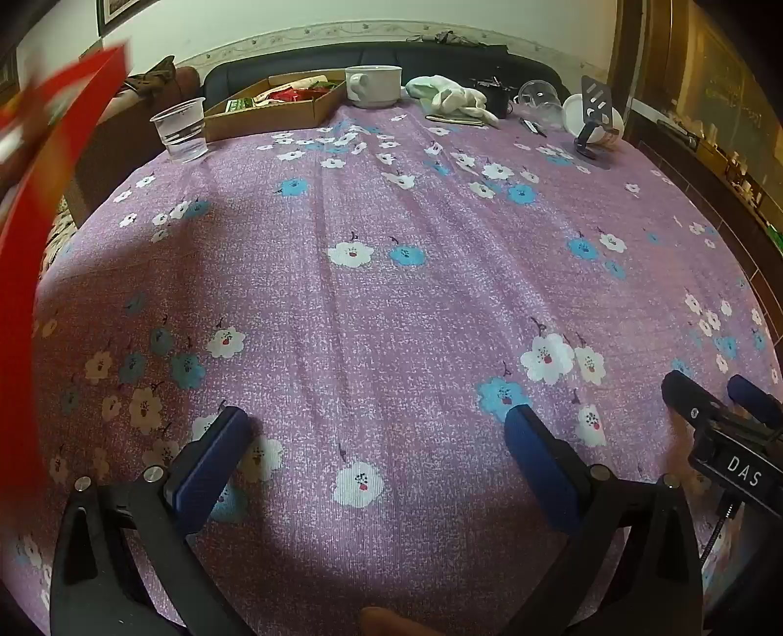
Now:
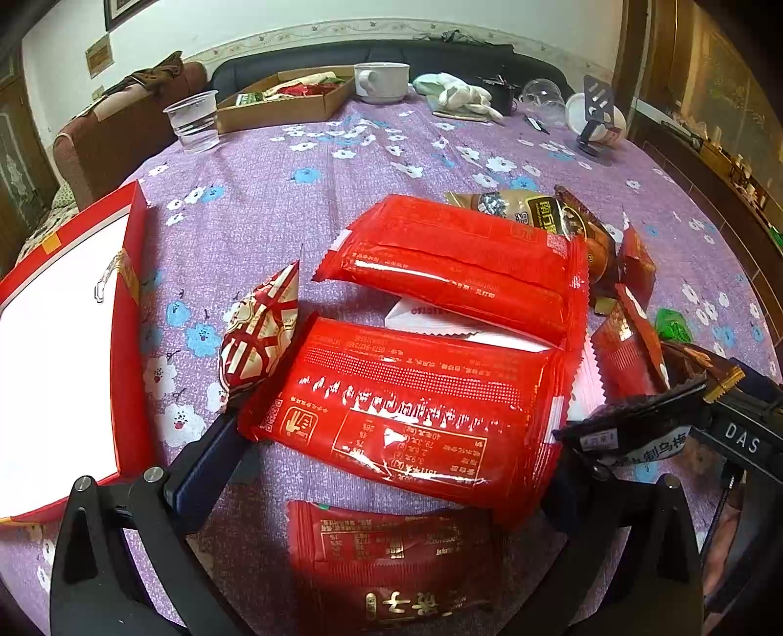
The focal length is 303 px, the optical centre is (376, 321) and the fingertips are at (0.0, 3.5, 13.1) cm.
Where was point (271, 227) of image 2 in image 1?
[256, 245]
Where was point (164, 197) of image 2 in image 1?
[149, 210]
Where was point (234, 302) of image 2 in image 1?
[217, 329]
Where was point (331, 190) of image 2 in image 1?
[318, 203]
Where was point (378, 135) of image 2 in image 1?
[369, 142]
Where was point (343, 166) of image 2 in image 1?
[332, 177]
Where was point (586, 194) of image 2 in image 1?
[585, 201]
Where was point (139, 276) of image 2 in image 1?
[123, 298]
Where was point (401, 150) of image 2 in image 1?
[393, 158]
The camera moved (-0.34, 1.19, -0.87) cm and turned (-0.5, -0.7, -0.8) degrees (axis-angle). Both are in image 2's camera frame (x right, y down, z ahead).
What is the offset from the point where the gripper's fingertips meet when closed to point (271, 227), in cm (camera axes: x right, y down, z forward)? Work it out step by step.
Match in image 1: (256, 245)
Lens distortion: too large to triangulate
Depth ≈ 18.0 cm
Right of the camera ≈ -6.8 cm
Down from the camera ≈ -6.0 cm
From the fingertips = (right, down, depth) - fingertips = (-6.8, -6.0, 18.0) - (0.0, 3.5, 13.1) = (-6.8, -9.5, 4.9) cm
Between the fingers? no
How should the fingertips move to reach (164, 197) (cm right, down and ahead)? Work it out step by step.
Match in image 1: (149, 210)
Lens distortion: too large to triangulate
Depth ≈ 21.9 cm
Right of the camera ≈ -20.3 cm
Down from the camera ≈ -11.8 cm
From the fingertips = (right, down, depth) - fingertips = (-20.3, -11.8, 21.9) - (0.0, 3.5, 13.1) = (-20.3, -15.3, 8.8) cm
Between the fingers? no
